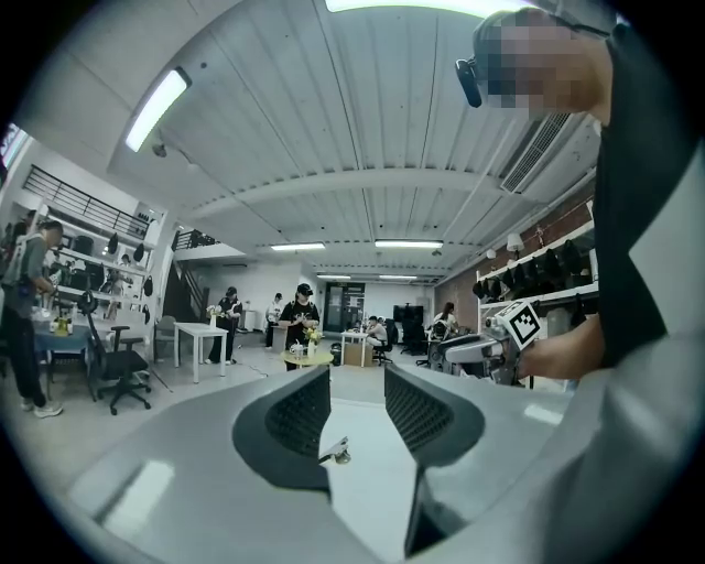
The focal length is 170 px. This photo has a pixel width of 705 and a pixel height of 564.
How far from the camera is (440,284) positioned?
182.00 inches

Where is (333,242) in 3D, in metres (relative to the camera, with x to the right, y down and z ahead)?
(-0.505, -0.963, 3.884)

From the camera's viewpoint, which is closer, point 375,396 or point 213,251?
point 375,396

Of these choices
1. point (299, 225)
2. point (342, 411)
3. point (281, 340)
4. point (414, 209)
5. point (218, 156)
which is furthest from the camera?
point (281, 340)

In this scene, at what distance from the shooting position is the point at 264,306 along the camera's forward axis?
4367 mm

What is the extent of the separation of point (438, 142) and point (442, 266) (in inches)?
159.00

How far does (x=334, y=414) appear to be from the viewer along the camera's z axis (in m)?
0.621

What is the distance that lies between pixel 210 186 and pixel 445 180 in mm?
3263

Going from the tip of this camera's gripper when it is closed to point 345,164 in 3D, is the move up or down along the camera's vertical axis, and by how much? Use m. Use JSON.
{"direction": "up", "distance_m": 1.438}

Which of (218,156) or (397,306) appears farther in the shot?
(397,306)

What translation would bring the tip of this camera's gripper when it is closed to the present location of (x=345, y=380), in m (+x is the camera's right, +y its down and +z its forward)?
(-0.175, 1.727, 2.685)

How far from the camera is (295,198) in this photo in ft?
7.658

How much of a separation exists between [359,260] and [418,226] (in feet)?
7.091

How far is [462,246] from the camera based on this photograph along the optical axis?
3411mm

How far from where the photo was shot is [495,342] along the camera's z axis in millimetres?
233

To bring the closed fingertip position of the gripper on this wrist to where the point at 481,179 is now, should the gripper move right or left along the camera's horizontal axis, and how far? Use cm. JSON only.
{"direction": "right", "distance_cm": 132.8}

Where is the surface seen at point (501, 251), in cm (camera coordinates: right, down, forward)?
(287.4, -61.9, 261.1)

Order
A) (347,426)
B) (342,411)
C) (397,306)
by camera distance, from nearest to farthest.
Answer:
(347,426), (342,411), (397,306)

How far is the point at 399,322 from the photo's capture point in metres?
4.513

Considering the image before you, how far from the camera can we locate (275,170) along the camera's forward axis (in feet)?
5.756

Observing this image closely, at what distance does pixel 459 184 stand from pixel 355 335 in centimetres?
346.8

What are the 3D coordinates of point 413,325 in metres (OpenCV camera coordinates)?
(1.582, 1.132, 4.258)

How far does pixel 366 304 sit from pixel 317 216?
2.750 meters

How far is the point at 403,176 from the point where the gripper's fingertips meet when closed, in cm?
206.4

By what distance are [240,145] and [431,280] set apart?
497.6cm

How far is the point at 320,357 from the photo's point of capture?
173.4 cm

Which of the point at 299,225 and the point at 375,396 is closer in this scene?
the point at 375,396
